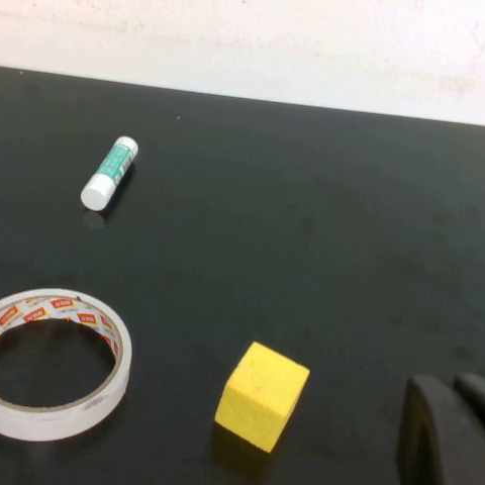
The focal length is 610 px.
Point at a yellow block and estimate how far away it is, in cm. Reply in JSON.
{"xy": [265, 384], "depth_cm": 31.1}
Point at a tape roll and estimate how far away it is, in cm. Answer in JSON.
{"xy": [27, 423], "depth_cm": 29.8}
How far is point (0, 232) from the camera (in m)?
0.41
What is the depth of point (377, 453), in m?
0.33
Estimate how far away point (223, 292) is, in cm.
40.7
